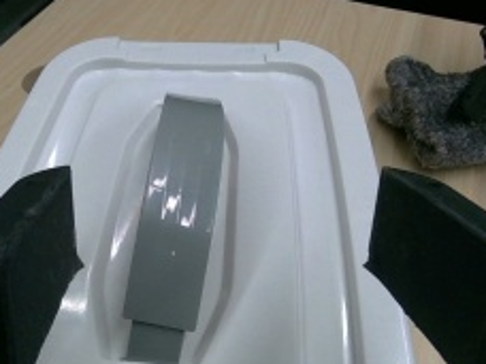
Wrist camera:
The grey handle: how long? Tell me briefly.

About 3.8 inches.

